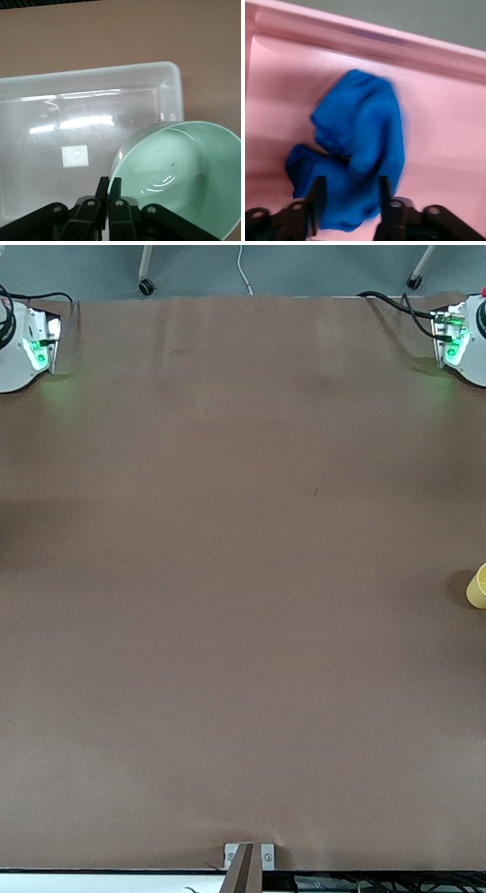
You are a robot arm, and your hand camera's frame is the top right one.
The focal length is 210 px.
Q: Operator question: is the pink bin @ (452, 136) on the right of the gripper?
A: Yes.
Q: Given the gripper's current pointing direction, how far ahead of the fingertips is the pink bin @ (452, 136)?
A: 6 centimeters.
